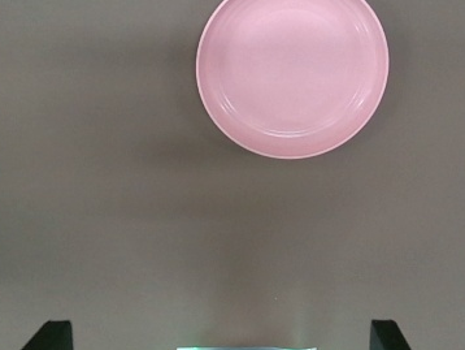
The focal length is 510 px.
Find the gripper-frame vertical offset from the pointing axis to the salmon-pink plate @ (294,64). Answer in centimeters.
Up 11.1 centimeters.

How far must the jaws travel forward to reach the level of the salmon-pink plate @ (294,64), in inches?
15.2 inches.

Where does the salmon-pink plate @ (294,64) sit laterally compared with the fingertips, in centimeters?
Right 5.2 centimeters.

